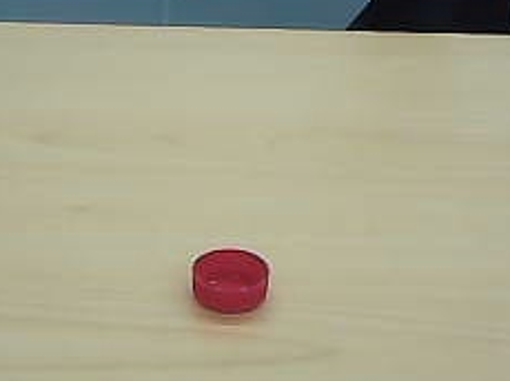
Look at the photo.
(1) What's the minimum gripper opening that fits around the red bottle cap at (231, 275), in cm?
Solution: about 3 cm
